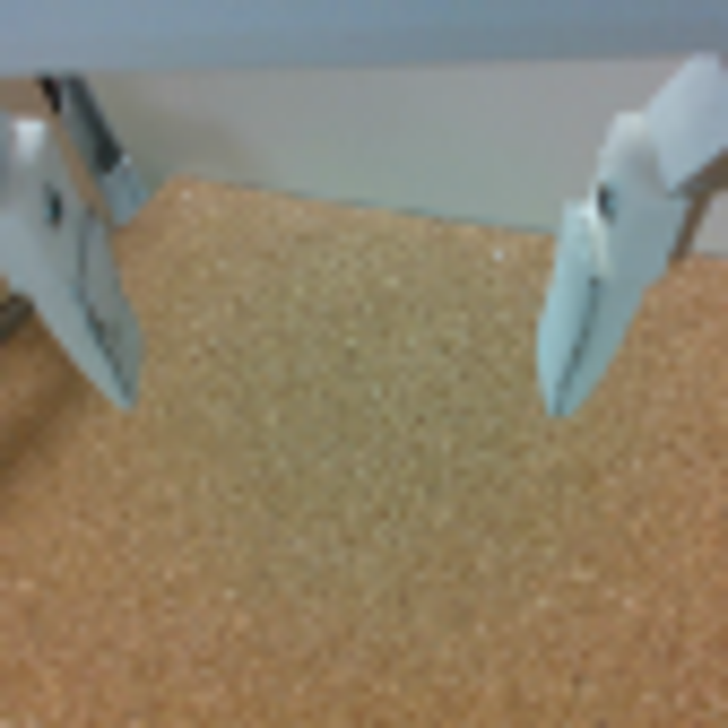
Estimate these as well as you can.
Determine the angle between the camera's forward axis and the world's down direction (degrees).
~45°
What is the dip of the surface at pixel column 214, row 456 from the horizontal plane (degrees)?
~0°
